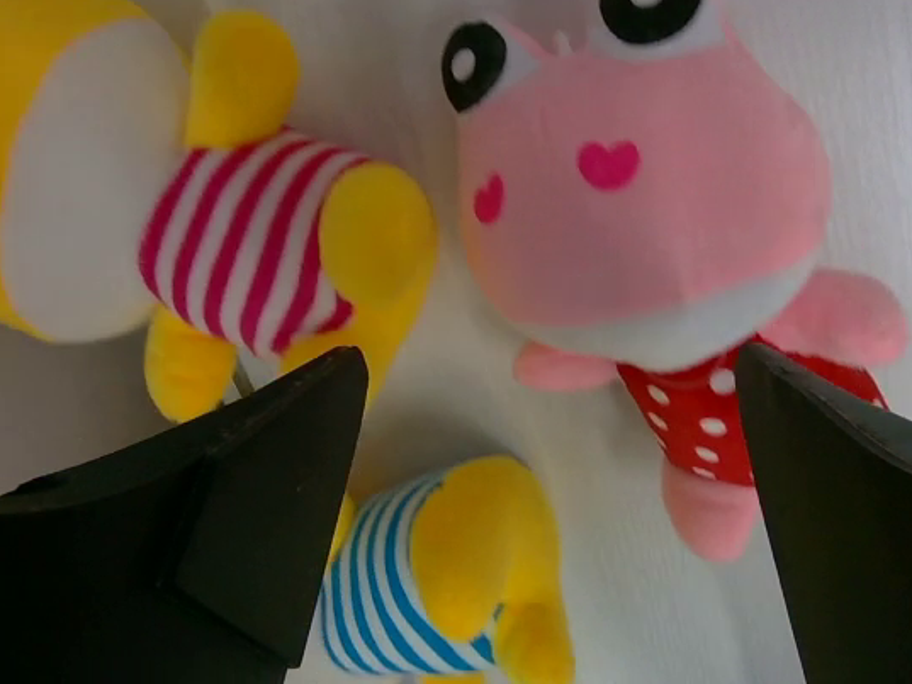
Query: After a vertical flip of this frame, where would the pink-striped shirt @ (x=231, y=241) appear: left or right?
Result: left
Query: For someone being photographed and looking back at this camera, is the pink doll on their right or left?
Result: left
